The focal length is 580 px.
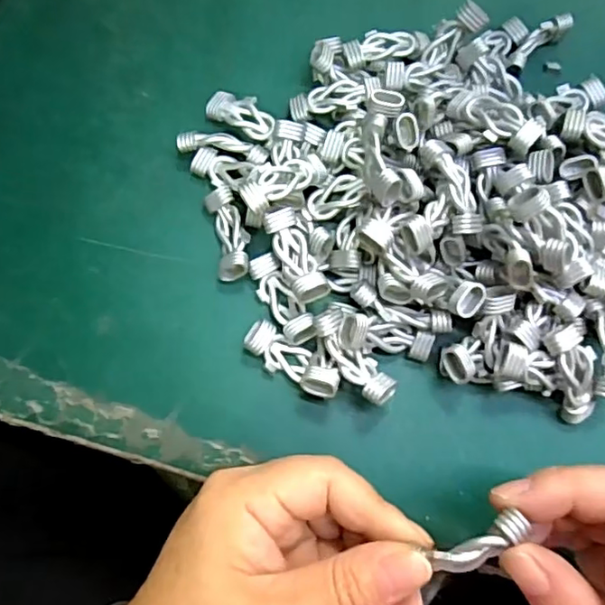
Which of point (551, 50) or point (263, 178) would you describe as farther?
point (551, 50)

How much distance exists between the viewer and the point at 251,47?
1.023 feet

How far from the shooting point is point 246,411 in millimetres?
262

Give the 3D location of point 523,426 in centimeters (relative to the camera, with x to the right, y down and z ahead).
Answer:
(9.7, 5.5, 26.5)

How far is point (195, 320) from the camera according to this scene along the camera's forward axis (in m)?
0.27

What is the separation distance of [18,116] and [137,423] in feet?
0.57

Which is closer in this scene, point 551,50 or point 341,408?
point 341,408

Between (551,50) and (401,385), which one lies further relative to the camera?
(551,50)

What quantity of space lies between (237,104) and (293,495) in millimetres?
187

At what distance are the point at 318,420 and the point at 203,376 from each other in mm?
55

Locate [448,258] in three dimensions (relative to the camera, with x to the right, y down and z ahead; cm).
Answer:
(6.6, -2.0, 26.6)

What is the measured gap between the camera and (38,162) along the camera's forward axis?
28.8cm

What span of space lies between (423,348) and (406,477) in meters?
0.06

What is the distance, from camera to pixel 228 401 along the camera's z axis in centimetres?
26.2

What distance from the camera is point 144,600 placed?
201 millimetres

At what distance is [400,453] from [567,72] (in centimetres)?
21.9

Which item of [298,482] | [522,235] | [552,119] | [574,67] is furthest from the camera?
[574,67]

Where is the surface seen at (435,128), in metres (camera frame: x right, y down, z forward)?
(0.064, -0.083, 0.279)

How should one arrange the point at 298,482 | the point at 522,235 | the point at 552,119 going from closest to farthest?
the point at 298,482
the point at 522,235
the point at 552,119

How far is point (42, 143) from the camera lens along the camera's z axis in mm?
292

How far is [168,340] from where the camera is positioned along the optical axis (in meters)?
0.27

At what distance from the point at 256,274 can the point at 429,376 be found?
0.09 meters

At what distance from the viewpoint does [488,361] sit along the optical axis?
0.26 metres
